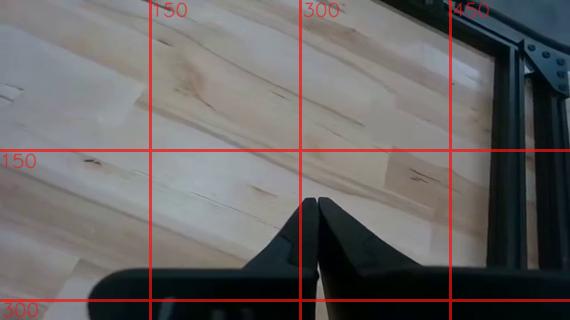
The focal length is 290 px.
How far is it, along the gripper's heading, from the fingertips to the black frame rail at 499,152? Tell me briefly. Roughly 7.1 inches ahead of the tips.
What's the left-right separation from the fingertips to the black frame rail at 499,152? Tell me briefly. It comes to 8.0 inches to the right.
